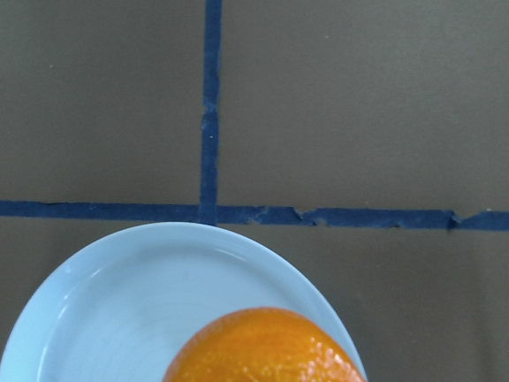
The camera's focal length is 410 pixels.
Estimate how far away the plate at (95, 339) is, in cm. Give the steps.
Physical span ≈ 16.5 cm
Opposite edges: (6, 345), (315, 288)
Apparent span = √((315 − 6)² + (345 − 288)²) = 314 px
Depth = focal length × physical span ÷ apparent span = 410 × 16.5 ÷ 314 = 21.5 cm
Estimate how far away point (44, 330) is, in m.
0.224
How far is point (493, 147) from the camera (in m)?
0.211
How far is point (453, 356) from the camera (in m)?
0.201
